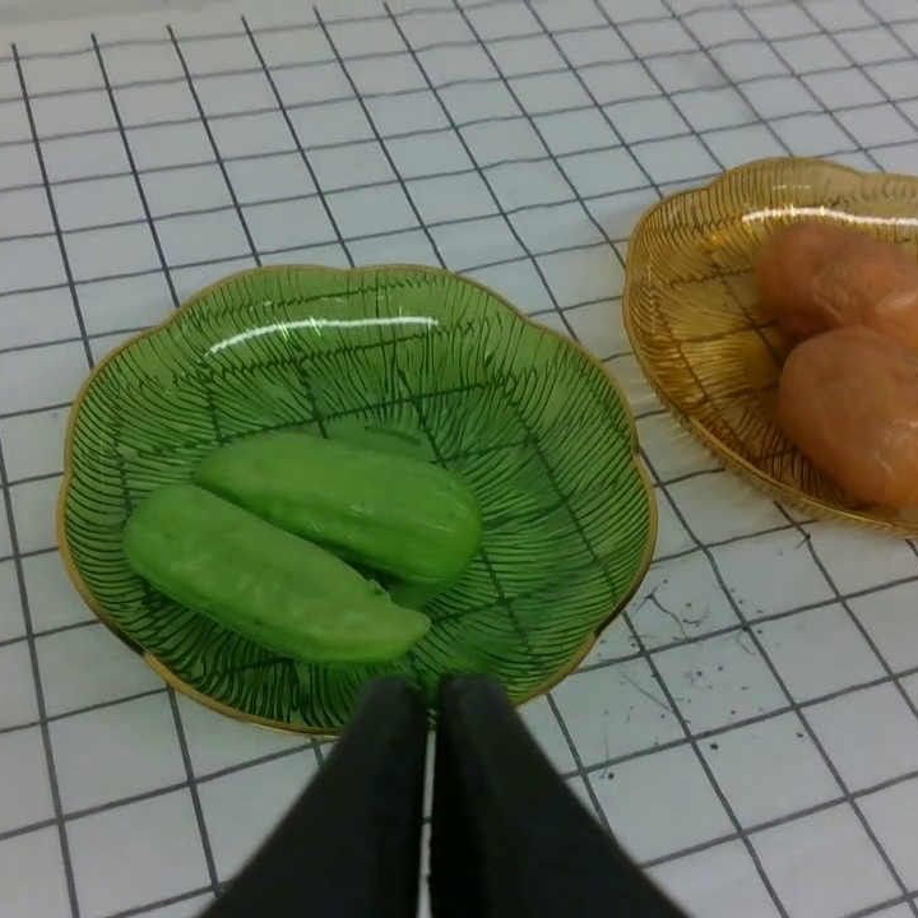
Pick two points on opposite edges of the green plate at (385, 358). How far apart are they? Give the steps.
Real size ≈ 24.4 cm
Opposite edges: (60, 540), (635, 444)
Apparent size = sqrt((635 - 60)^2 + (540 - 444)^2) = 583 px
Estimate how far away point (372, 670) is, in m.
0.458
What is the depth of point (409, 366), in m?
0.558
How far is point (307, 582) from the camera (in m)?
0.433
